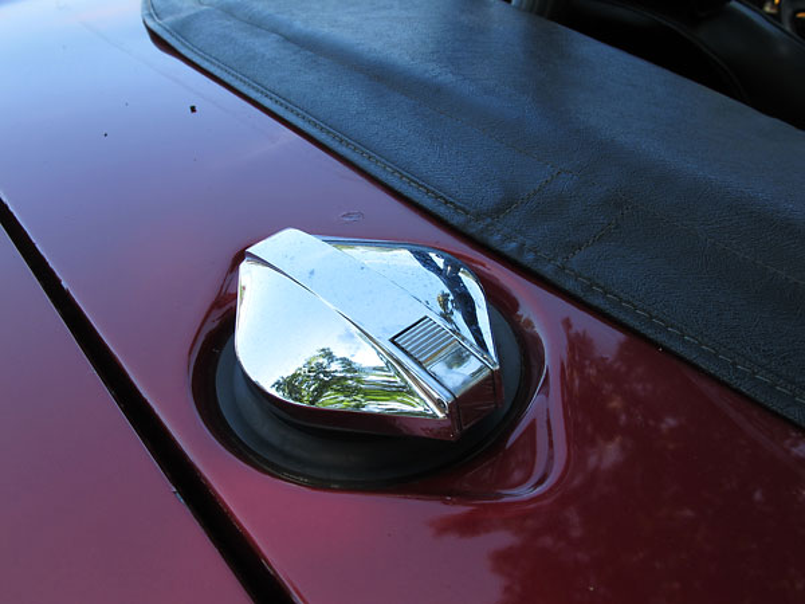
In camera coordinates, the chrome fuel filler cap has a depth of 30.9cm.
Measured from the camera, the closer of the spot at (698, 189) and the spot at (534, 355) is the spot at (534, 355).
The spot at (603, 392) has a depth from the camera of 33.2cm.
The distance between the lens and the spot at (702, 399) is 33.1cm.
